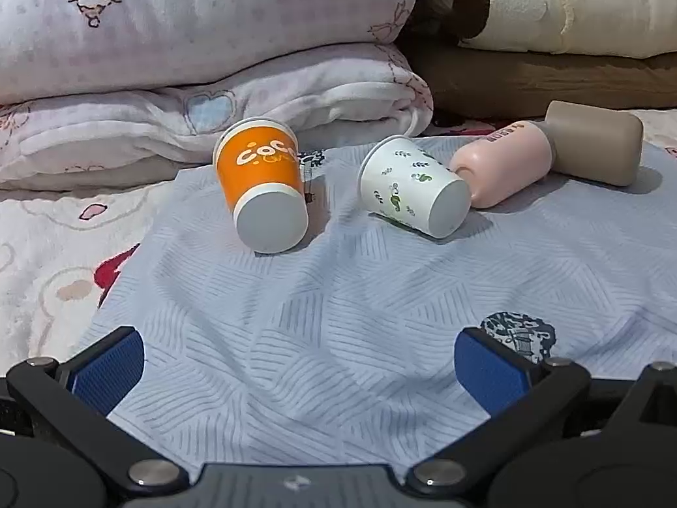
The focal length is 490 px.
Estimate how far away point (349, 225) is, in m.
0.42
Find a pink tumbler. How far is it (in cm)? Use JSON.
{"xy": [514, 157], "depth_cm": 40.4}
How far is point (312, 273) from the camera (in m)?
0.35
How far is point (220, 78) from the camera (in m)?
0.60
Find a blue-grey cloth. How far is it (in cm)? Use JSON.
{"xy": [318, 352], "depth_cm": 28.5}
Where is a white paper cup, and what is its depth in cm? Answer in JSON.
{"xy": [405, 184], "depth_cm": 38.4}
